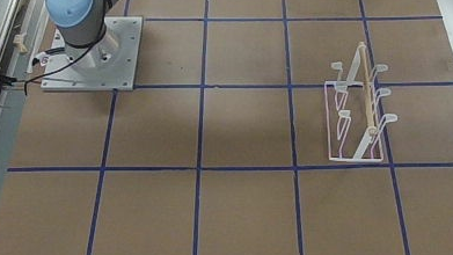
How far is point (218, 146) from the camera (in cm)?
109.1
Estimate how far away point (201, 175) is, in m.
1.05
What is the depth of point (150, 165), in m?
1.07
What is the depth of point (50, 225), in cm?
99.7
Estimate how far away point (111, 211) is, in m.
1.01
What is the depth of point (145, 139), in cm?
110.5
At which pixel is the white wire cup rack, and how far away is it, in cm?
(356, 122), 111.8 cm
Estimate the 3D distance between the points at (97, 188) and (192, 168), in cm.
23.3
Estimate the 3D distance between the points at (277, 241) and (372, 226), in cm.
22.3
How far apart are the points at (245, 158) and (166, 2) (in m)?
0.58
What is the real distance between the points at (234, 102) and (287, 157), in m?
0.21
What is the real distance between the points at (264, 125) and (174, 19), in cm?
45.1
